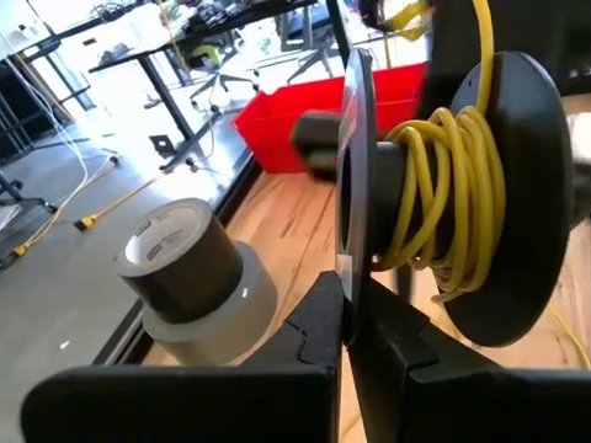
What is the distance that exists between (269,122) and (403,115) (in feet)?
0.63

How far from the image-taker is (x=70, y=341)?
1.80 m

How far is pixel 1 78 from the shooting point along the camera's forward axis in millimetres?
3543

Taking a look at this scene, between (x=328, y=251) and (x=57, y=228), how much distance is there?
9.535ft

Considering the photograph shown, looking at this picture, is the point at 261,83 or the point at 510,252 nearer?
the point at 510,252

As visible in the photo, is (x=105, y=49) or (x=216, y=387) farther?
(x=105, y=49)

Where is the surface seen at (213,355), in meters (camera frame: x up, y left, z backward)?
(-0.131, 0.081, -0.390)

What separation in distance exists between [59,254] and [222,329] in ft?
8.32

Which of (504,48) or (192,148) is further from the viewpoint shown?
(192,148)

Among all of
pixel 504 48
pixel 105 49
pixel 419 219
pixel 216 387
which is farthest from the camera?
pixel 105 49

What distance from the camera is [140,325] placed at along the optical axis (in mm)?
446

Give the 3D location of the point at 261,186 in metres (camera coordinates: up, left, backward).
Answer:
(0.055, 0.054, -0.636)

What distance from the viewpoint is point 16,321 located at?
6.820 ft

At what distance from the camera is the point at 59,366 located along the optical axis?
5.580ft

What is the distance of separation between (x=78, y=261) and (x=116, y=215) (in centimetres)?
41.2

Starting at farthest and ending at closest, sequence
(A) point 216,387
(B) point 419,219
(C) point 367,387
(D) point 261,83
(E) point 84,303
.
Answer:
(D) point 261,83 → (E) point 84,303 → (B) point 419,219 → (C) point 367,387 → (A) point 216,387

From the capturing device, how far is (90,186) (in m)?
3.20

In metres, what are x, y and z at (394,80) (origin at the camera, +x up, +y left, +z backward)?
(0.194, -0.137, -0.550)

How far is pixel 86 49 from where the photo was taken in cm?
251.7

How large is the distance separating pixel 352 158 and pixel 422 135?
0.086 feet

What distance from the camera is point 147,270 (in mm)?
348

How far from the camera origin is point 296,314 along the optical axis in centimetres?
7.6

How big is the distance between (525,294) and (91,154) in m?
4.17
